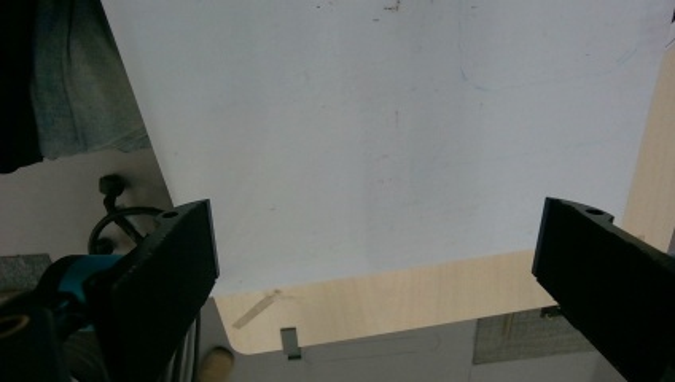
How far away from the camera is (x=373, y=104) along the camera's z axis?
1.100 ft

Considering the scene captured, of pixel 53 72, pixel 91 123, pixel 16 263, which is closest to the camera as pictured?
pixel 53 72

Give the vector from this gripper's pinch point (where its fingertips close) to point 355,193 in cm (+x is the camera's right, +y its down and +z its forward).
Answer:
(1.2, -0.4, 26.2)

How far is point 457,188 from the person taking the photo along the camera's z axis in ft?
1.26

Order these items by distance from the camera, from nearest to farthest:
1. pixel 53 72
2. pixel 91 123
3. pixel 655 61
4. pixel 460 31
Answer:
pixel 460 31 → pixel 655 61 → pixel 53 72 → pixel 91 123

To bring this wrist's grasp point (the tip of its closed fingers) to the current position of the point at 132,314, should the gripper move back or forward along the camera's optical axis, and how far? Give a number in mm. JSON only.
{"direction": "back", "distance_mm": 46}

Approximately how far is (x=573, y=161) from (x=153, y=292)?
436mm

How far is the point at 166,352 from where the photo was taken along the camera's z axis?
0.253 ft

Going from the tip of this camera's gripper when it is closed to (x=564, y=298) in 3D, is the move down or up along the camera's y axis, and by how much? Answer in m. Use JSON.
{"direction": "down", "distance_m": 0.022}

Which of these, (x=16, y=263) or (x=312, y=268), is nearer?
(x=312, y=268)

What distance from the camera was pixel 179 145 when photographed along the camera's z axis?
33.1 cm

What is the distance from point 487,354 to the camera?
4.829ft

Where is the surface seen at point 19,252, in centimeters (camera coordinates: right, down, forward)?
(-102.3, 19.9, 111.0)

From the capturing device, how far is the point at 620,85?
1.155ft

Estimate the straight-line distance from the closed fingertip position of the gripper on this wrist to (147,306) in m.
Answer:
0.07

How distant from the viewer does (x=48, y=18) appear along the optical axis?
1.192ft

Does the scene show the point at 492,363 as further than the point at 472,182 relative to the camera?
Yes

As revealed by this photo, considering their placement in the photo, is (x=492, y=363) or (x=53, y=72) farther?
(x=492, y=363)

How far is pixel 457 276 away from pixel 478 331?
3.766 feet

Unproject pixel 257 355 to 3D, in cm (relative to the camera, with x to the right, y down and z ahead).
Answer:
(-31.9, 66.1, 137.8)

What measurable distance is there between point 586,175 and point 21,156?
65.3cm

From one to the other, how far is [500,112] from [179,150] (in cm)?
32.2

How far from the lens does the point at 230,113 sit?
0.32 metres

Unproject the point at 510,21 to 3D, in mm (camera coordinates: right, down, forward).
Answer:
(160, -156, 317)

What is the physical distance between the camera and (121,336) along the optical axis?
0.06 m

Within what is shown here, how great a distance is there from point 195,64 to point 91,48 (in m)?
0.17

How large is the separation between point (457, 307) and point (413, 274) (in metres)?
0.09
